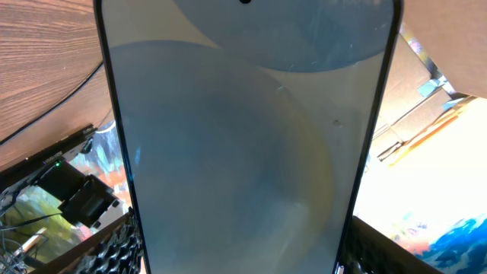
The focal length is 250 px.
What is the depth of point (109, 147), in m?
1.074
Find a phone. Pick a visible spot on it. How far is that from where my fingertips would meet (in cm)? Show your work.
Where the fingertips would meet: pixel (241, 225), depth ≈ 9.5 cm
Phone: pixel (247, 77), depth ≈ 6.9 cm
Forward = object depth − fingertip depth = 6.9 − 9.5 = -2.6 cm
Right of the fingertips ≈ 0.2 cm
Down from the fingertips ≈ -5.1 cm
Total distance = √(forward² + right² + down²) = √((-2.6)² + 0.2² + (-5.1)²) = 5.7 cm
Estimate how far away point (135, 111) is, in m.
0.074
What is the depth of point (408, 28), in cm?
75.0
